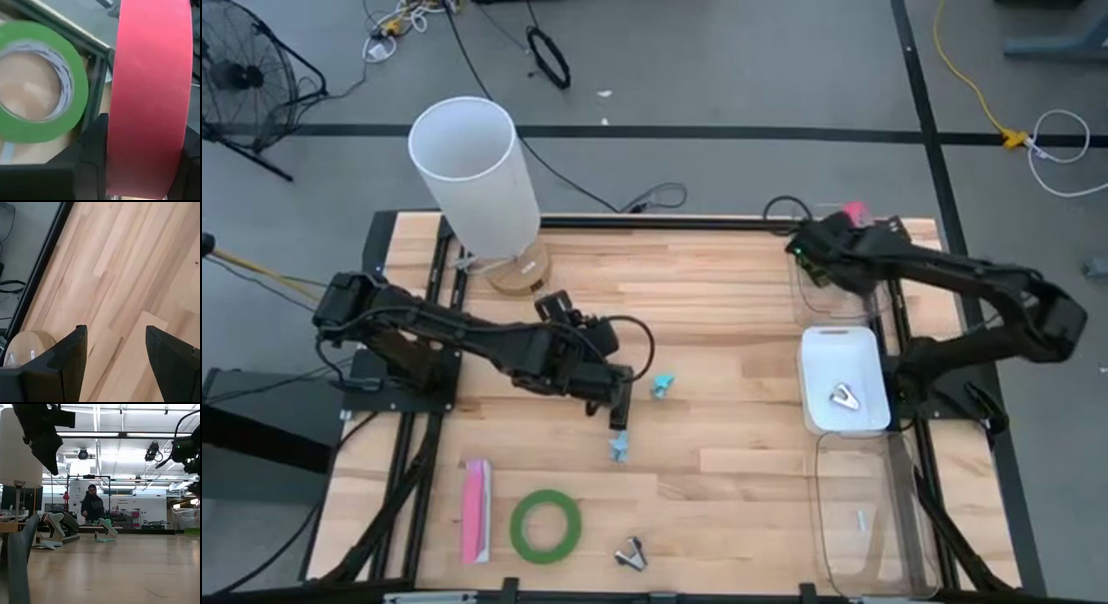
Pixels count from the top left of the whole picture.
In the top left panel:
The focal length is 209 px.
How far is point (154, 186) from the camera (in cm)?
7.9
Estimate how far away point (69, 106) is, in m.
0.221
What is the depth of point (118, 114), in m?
0.070
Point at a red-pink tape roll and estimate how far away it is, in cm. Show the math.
Position in the image: (150, 78)
Opposite edges: (112, 82), (190, 90)
Apparent size = √((190 - 112)² + (90 - 82)²) = 78 px
Physical size ≈ 2.5 cm
Depth = focal length × physical size / apparent size = 209 × 2.5 / 78 = 6.7 cm
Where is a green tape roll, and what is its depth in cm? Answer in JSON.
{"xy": [24, 83], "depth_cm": 21.9}
